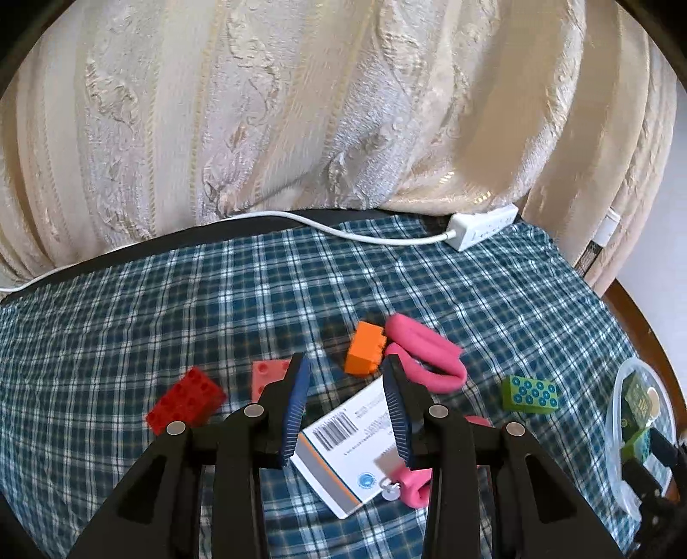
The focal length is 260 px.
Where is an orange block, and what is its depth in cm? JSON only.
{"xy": [363, 357], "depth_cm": 18.3}
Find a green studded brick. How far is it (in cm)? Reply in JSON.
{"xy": [523, 394], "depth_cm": 17.8}
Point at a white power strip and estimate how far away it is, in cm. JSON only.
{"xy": [471, 228], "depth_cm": 30.8}
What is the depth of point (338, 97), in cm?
20.1
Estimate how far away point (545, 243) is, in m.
0.386
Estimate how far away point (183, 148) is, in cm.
23.2
